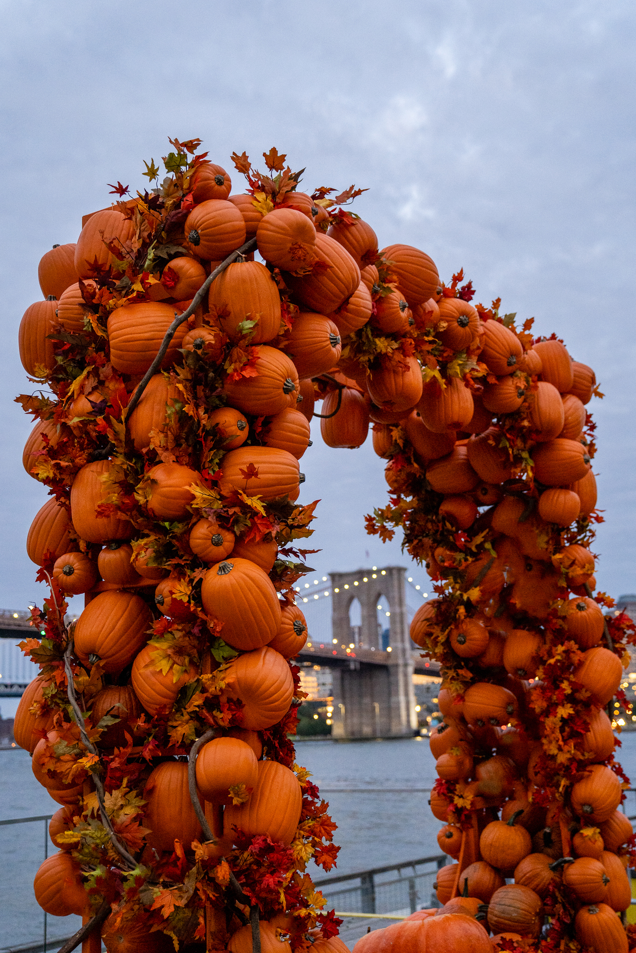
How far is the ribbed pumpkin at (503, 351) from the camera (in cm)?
300.4
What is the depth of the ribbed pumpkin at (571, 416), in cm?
326.6
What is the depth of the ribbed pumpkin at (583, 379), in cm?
343.4
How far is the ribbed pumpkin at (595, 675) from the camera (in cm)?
314.1
